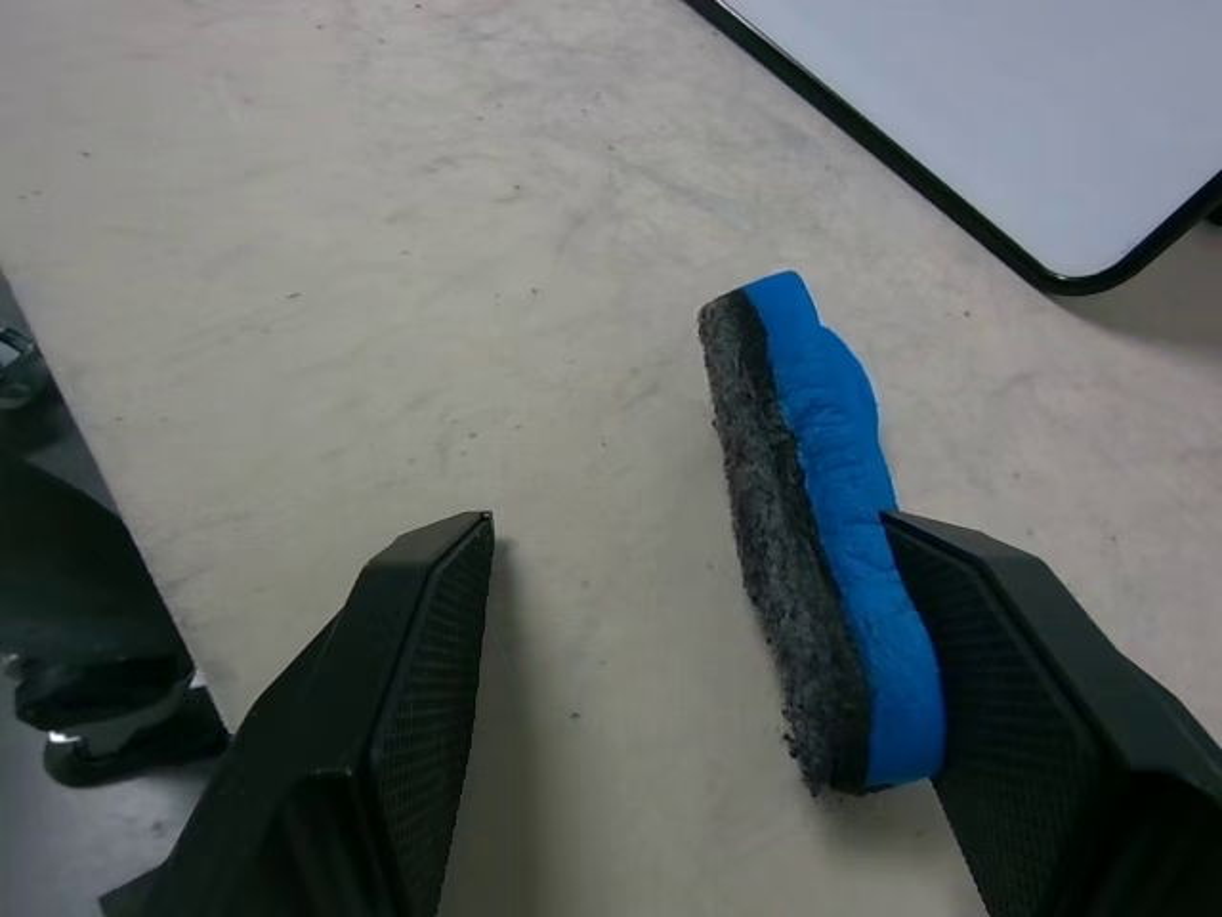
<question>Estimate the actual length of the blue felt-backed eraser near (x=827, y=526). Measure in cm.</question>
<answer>7.1 centimetres</answer>
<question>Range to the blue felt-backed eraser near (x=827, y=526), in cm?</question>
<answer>9.3 centimetres</answer>
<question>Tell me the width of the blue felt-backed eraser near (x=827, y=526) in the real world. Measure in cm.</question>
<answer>1.9 centimetres</answer>
